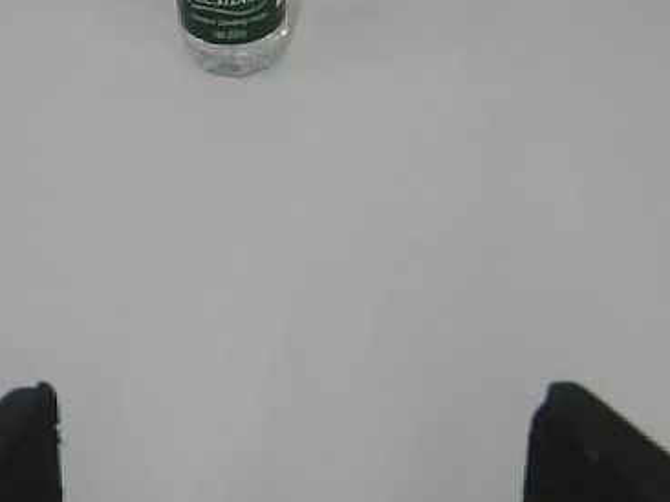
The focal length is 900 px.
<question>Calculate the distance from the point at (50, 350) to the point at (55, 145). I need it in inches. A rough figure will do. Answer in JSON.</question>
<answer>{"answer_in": 5}</answer>
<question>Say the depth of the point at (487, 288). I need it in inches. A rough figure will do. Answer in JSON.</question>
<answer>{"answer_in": 16}</answer>
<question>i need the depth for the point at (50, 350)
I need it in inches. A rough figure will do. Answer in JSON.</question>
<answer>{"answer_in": 15}</answer>
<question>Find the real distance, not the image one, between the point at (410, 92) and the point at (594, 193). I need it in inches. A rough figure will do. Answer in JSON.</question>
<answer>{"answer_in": 4}</answer>
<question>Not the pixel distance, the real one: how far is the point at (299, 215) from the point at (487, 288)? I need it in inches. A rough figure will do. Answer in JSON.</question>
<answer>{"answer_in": 4}</answer>
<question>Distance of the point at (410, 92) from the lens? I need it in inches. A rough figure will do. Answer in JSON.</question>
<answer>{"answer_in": 19}</answer>
